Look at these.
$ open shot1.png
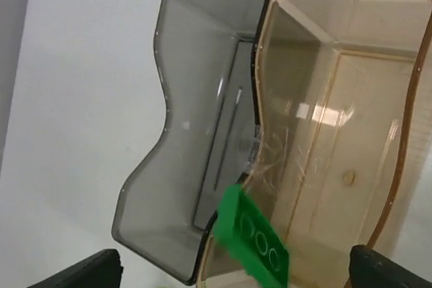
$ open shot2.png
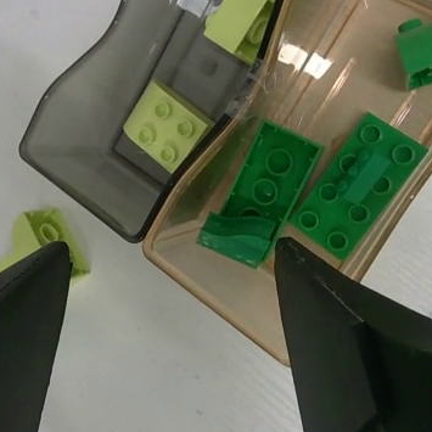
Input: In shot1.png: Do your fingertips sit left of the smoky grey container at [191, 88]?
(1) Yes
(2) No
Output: (2)
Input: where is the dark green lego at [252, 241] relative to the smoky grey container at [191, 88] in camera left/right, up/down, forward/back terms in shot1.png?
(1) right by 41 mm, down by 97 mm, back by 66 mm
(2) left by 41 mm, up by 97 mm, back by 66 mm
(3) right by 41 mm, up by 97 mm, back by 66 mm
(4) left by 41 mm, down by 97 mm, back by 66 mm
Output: (1)
